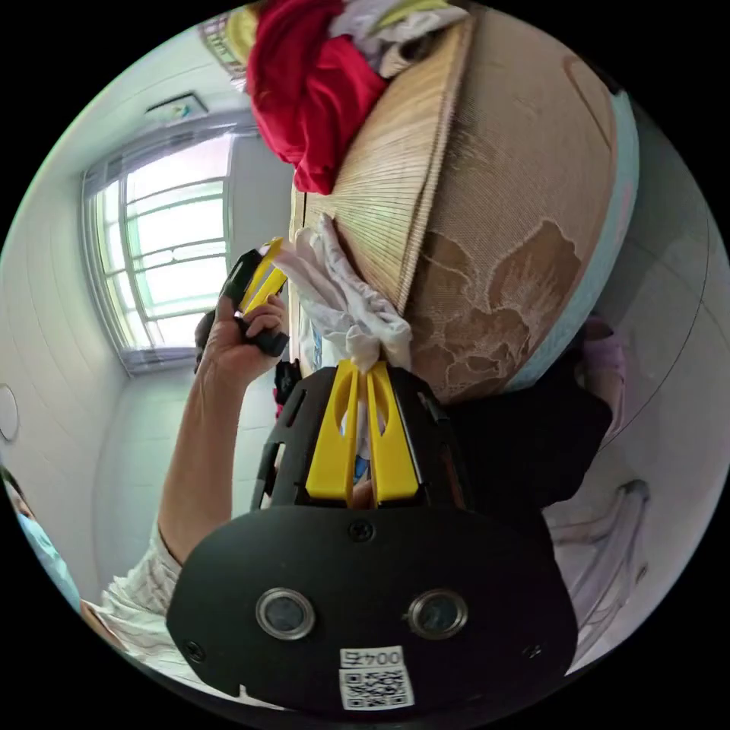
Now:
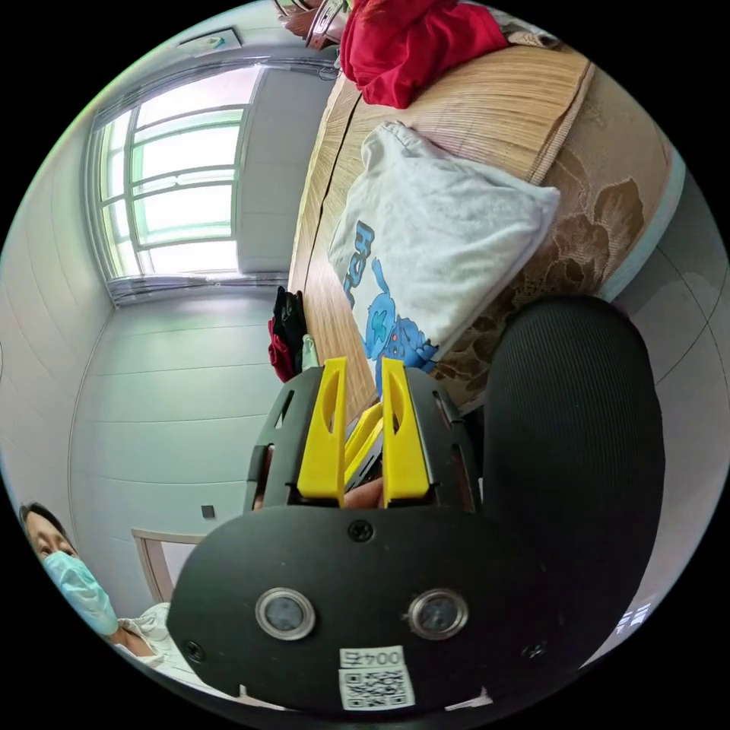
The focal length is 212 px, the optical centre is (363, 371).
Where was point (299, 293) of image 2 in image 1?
[296, 361]
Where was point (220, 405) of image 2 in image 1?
[235, 470]
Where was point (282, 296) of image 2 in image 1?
[281, 368]
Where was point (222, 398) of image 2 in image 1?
[237, 463]
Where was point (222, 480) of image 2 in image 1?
hidden
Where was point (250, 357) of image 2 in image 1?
[261, 421]
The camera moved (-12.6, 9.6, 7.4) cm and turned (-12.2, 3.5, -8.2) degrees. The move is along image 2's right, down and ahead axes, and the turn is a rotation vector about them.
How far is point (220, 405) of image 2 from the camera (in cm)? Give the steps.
Match in image 1: (235, 470)
Lens distortion: too large to triangulate
Depth by eye ≈ 225.7 cm
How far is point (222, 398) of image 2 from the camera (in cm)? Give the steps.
Match in image 1: (237, 463)
Lens distortion: too large to triangulate
Depth by eye ≈ 231.0 cm
